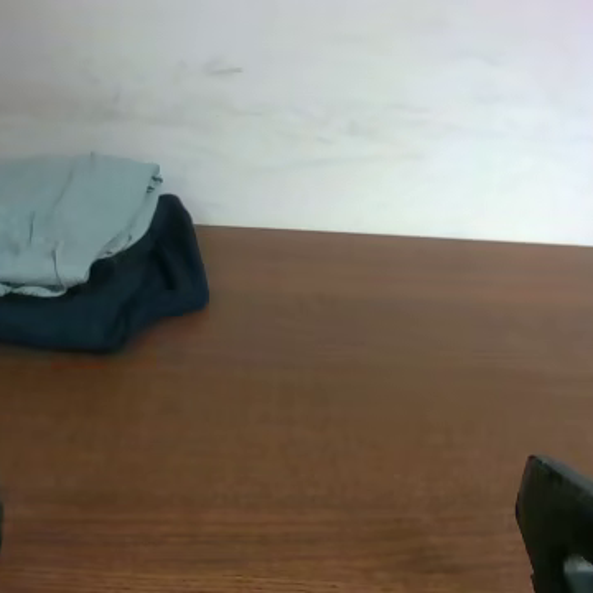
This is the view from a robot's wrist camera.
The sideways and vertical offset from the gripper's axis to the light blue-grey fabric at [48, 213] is 0.175 meters left and 0.058 meters down.
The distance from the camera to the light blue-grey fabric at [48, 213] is 0.435 meters.
